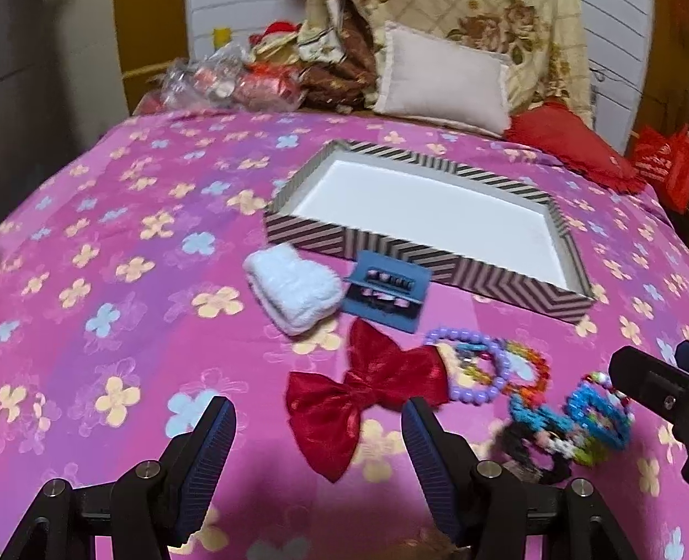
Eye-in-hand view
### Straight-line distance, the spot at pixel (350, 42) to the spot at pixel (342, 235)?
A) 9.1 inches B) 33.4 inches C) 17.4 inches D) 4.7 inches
B)

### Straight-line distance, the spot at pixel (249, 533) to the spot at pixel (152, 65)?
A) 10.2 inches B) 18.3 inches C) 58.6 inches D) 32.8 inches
C)

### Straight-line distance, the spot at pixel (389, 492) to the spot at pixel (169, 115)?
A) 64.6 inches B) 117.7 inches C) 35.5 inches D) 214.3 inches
C)

